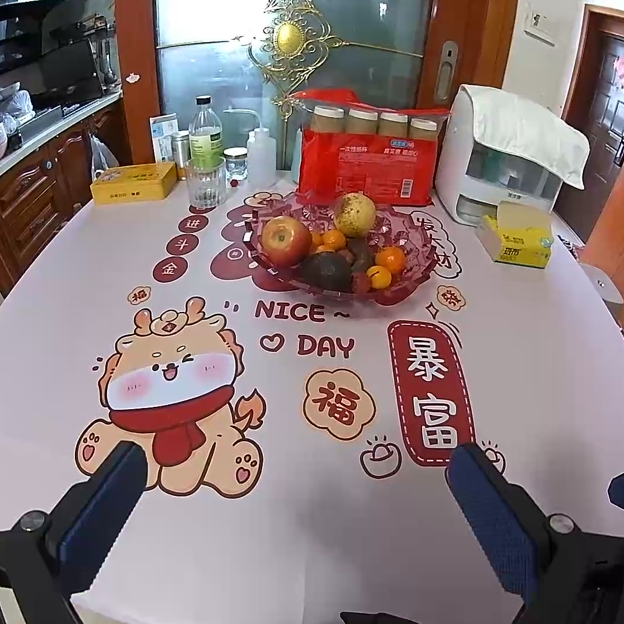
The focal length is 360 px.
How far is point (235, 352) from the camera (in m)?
0.43
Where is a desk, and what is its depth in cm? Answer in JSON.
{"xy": [559, 356], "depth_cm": 45.5}
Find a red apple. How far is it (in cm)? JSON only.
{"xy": [285, 240], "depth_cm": 45.7}
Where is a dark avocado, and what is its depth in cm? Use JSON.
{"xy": [326, 271], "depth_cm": 43.3}
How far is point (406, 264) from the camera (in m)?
0.51
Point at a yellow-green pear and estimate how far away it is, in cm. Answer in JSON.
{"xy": [355, 214], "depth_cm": 51.8}
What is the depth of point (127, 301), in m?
0.48
